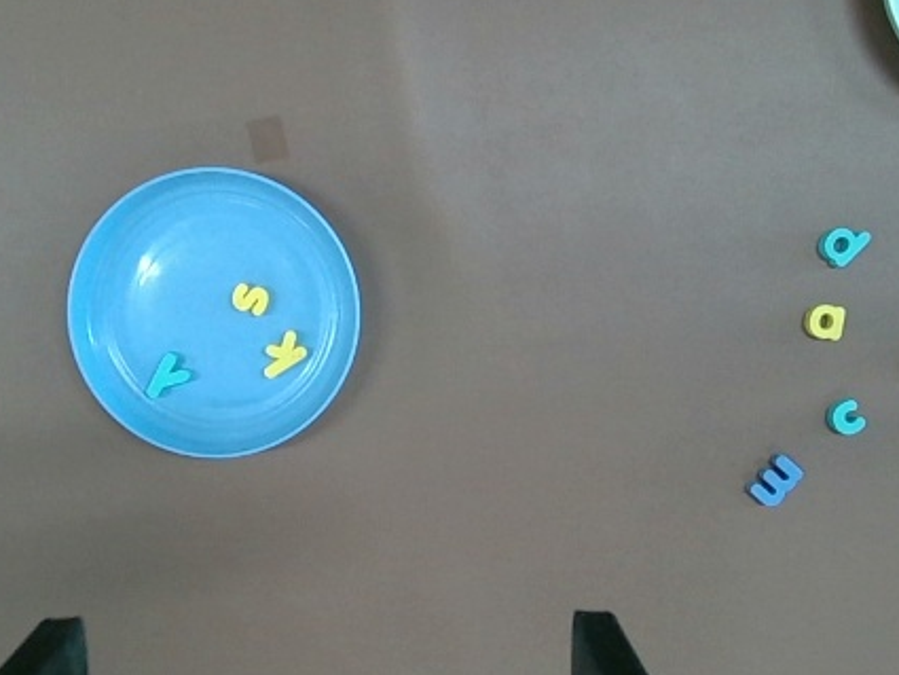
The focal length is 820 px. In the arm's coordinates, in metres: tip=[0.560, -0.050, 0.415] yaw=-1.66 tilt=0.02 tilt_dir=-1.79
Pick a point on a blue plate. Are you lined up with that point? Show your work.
Blue plate: at (178, 257)
Where the gripper would land: (362, 355)
Error right in the picture ≈ -0.126 m
Error up in the picture ≈ 0.072 m
Picture right, in the arm's axes = (cos(yaw), sin(yaw)) = (cos(-1.66), sin(-1.66)) = (-0.089, -0.996)
Picture up, in the arm's axes = (-sin(yaw), cos(yaw)) = (0.996, -0.089)
Move = error right × picture right + error up × picture up = -0.126 × (-0.089, -0.996) + 0.072 × (0.996, -0.089) = (0.083, 0.119) m
Goal = tip + move = (0.560, -0.050) + (0.083, 0.119) = (0.643, 0.069) m
Length of the move = √(0.083² + 0.119²) = 0.145 m
Lined up (within 0.02 m)? 0.145 ≥ 0.02, so no
